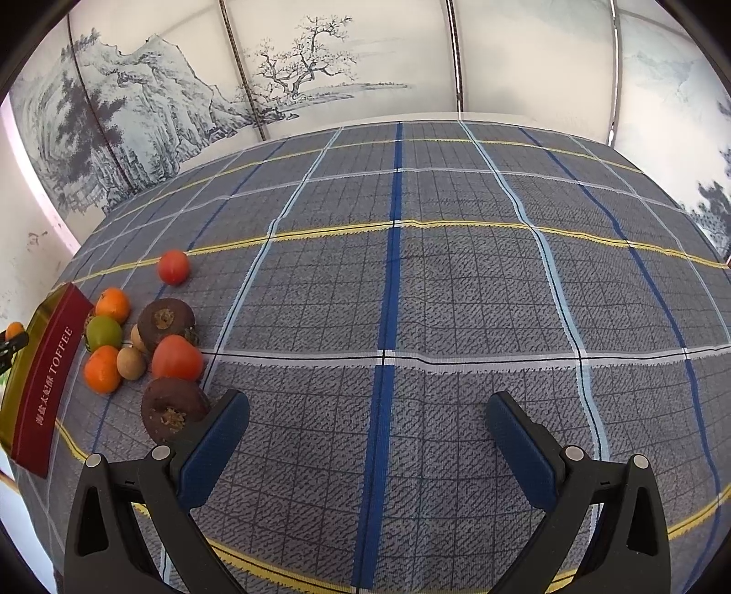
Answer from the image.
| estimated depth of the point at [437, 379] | 124 mm |
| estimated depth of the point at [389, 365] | 133 mm |
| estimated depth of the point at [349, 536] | 85 mm |
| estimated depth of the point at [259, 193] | 290 mm |
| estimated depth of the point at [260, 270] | 197 mm |
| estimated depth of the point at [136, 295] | 217 mm |
